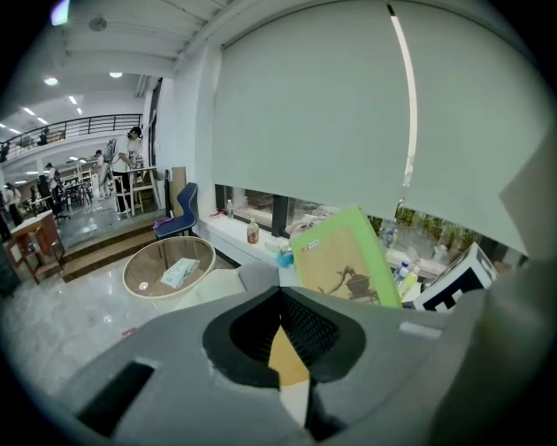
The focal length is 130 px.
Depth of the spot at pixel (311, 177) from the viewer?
32.9 inches
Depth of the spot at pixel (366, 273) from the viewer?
6.3 inches
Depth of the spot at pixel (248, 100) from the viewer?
35.8 inches
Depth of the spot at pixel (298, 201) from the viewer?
47.1 inches
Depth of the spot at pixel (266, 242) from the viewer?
40.0 inches
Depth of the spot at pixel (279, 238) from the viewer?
45.6 inches
